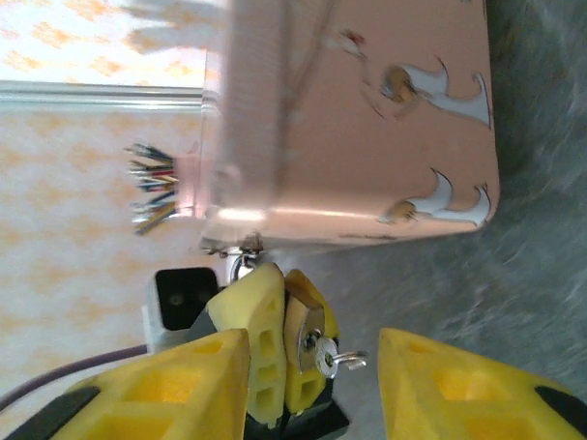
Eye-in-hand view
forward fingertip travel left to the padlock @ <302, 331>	1.8 inches
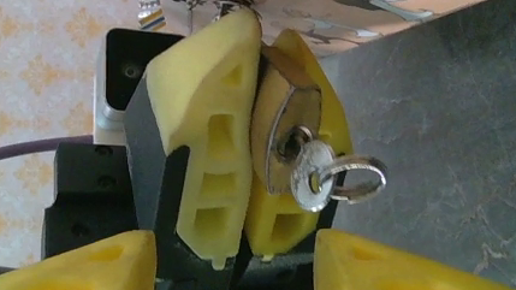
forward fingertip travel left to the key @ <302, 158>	0.9 inches
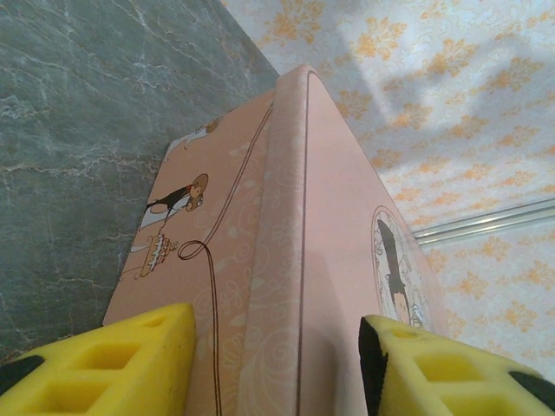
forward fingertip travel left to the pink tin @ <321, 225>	0.9 inches
